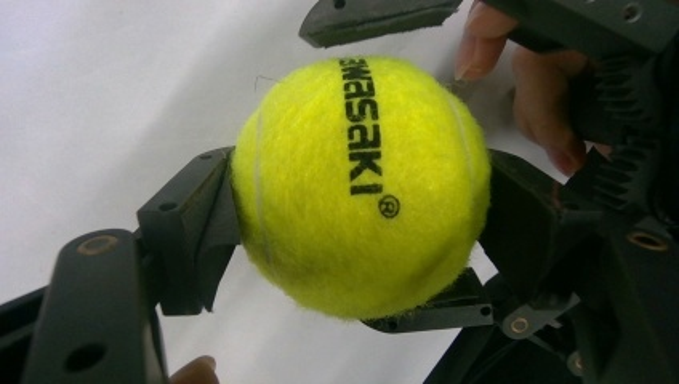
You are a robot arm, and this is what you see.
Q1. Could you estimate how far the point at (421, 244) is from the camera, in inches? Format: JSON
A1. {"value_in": 2.7}

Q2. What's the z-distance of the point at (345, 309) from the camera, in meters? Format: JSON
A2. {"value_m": 0.078}

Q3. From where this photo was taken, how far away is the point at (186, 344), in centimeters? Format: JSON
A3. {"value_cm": 16.9}

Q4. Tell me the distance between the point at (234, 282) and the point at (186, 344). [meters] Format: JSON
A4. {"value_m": 0.039}

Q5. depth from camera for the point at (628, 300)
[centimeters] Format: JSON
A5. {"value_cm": 5.1}

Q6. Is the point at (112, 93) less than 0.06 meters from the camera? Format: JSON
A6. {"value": false}

